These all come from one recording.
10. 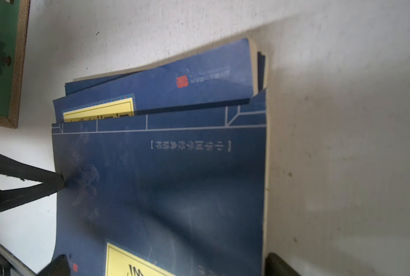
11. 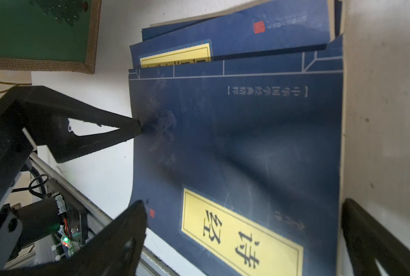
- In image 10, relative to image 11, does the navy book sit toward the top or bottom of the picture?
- bottom
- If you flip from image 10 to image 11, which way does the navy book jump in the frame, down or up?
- up
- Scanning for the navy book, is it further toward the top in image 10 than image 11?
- no
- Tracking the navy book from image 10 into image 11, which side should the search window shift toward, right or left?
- right
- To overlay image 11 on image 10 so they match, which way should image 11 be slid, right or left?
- left
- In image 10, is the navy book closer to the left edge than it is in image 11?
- yes
